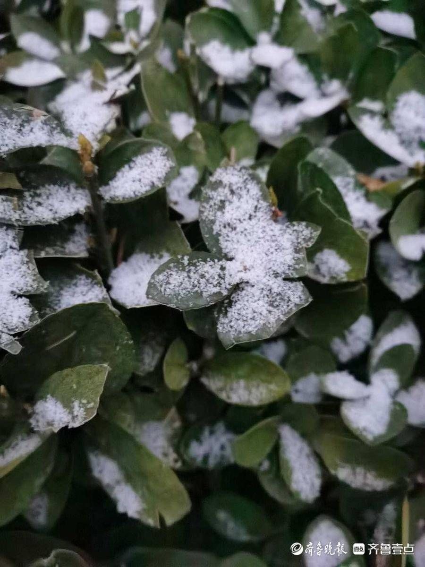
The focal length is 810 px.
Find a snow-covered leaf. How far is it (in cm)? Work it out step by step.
Location: (134, 476)
Edge pixels: (85, 427), (177, 519)
Apparent size = √((177 - 85)² + (519 - 427)²) = 130 px
Physical size ≈ 4.2 cm
Depth = focal length × physical size / apparent size = 810 × 4.2 / 130 = 26.2 cm
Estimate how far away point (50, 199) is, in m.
0.26
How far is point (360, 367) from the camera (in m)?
0.30
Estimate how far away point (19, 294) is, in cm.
24.1
